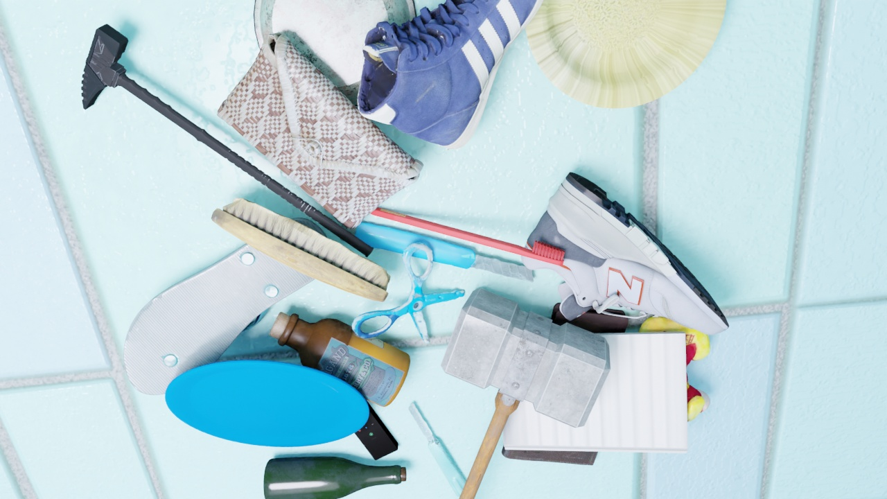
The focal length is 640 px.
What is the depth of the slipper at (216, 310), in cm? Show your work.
Opposite edges: (130, 381), (302, 274)
Real size across the view ~ 22.6 cm
Apparent size = sqrt((302 - 130)**2 + (381 - 274)**2) = 203 px
Depth = focal length * real size / apparent size = 640 * 22.6 / 203 = 71.3 cm
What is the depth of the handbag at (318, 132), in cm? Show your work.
Opposite edges: (248, 70), (386, 199)
Real size across the view ~ 18.3 cm
Apparent size = sqrt((386 - 248)**2 + (199 - 70)**2) = 189 px
Depth = focal length * real size / apparent size = 640 * 18.3 / 189 = 62.0 cm
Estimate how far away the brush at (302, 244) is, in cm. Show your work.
Opposite edges: (214, 209), (386, 295)
Real size across the view ~ 19.8 cm
Apparent size = sqrt((386 - 214)**2 + (295 - 209)**2) = 192 px
Depth = focal length * real size / apparent size = 640 * 19.8 / 192 = 66.0 cm
